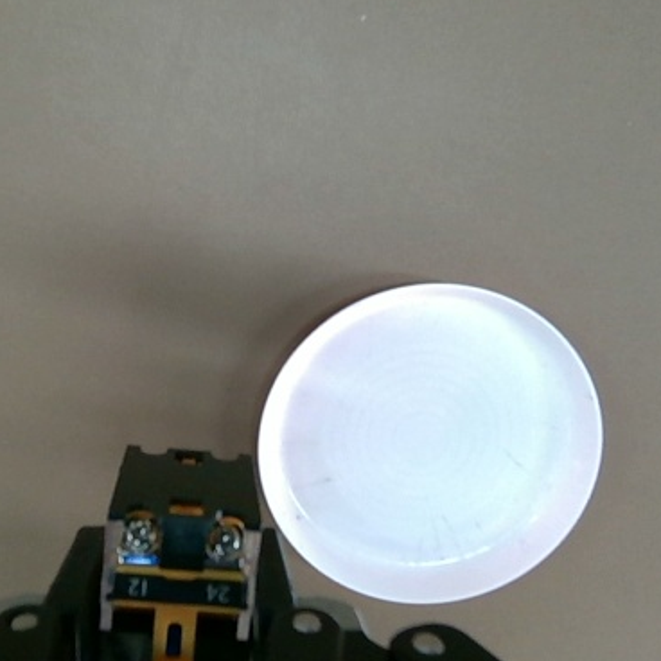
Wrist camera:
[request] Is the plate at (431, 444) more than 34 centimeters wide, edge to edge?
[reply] no
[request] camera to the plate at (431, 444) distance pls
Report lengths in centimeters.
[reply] Approximately 38.8 centimeters.
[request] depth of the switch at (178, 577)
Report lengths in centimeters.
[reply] Close to 12.4 centimeters.
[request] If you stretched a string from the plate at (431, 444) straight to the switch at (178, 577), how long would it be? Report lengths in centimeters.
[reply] approx 29.2 centimeters
